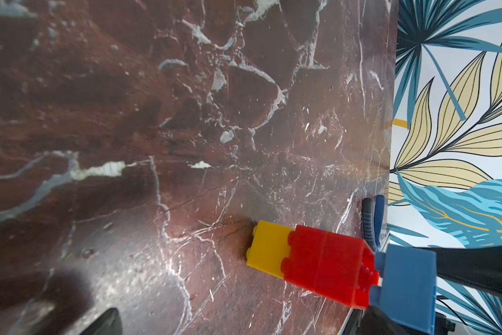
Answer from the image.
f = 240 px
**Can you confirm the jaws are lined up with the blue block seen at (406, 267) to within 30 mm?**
nope

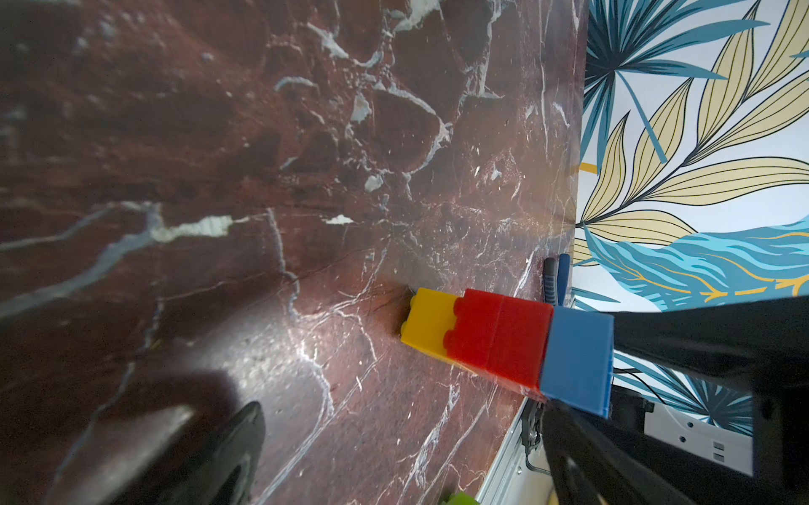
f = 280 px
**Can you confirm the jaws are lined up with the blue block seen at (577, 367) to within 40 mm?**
nope

